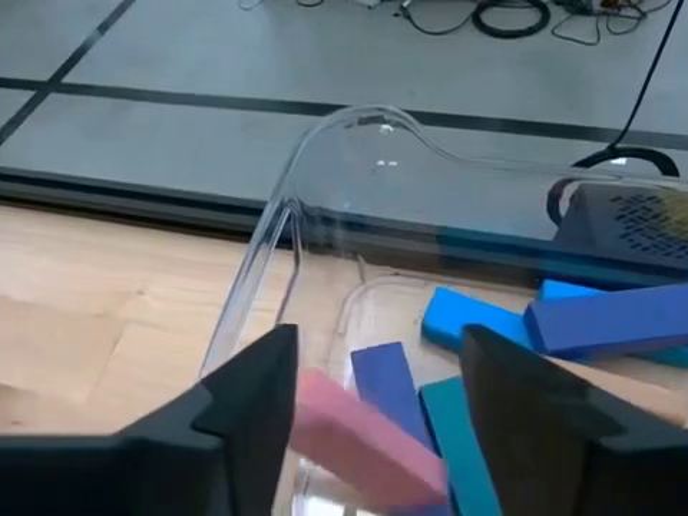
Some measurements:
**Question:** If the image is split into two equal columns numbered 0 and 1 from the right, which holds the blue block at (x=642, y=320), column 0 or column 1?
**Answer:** column 0

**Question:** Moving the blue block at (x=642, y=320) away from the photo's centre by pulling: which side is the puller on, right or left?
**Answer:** right

